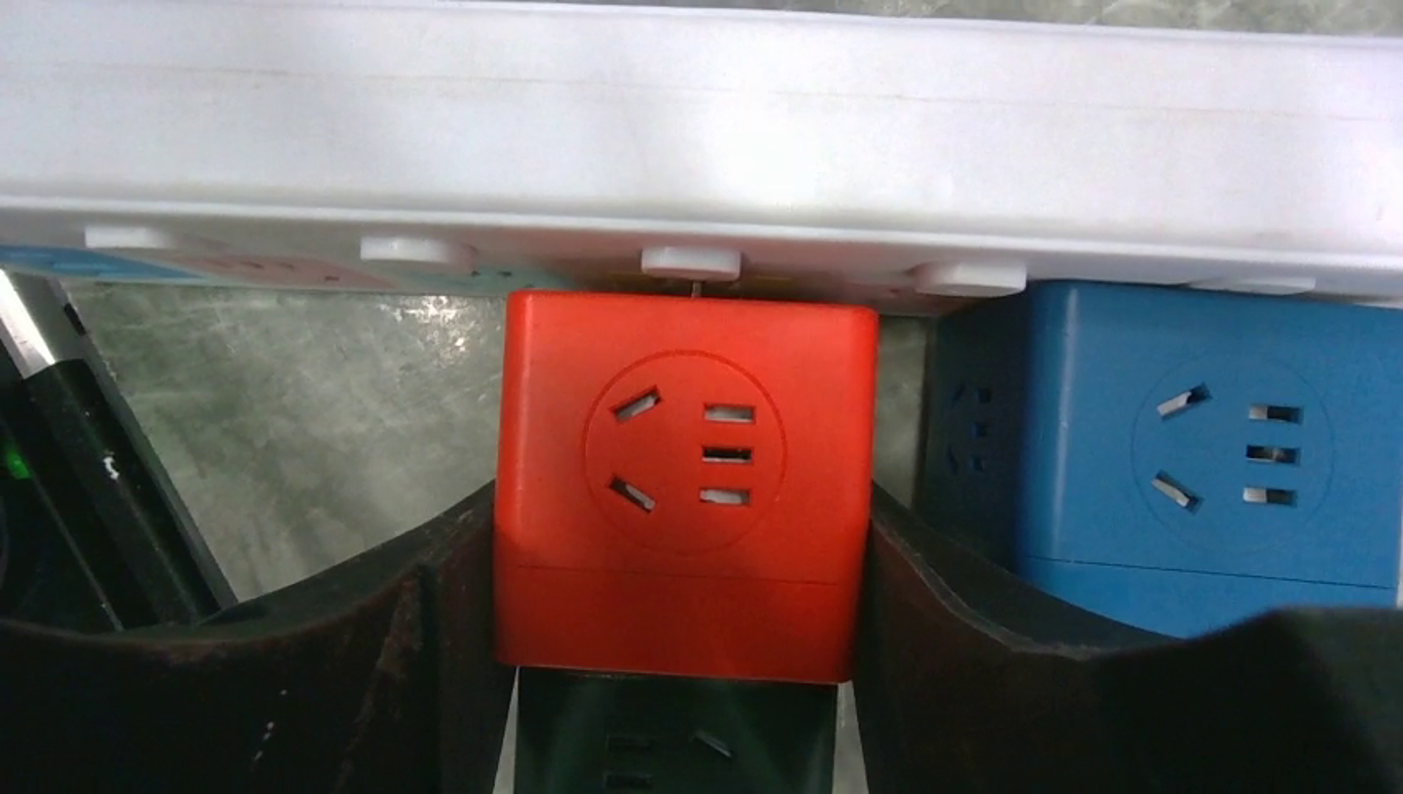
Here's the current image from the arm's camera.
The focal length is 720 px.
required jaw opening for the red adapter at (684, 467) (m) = 0.057
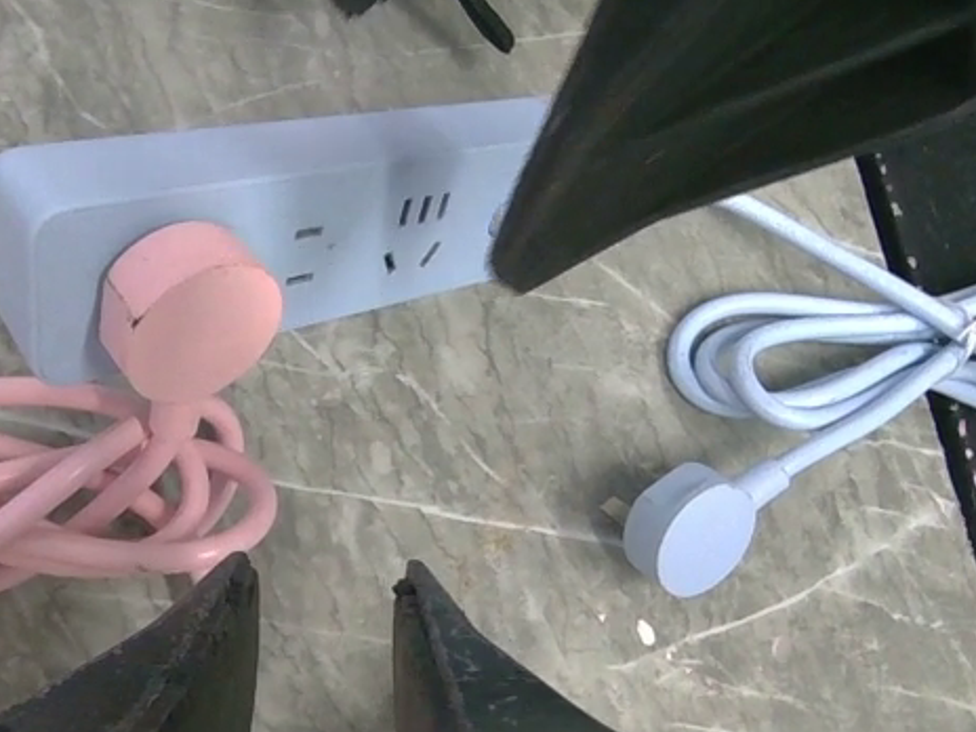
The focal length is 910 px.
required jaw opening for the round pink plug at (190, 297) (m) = 0.034
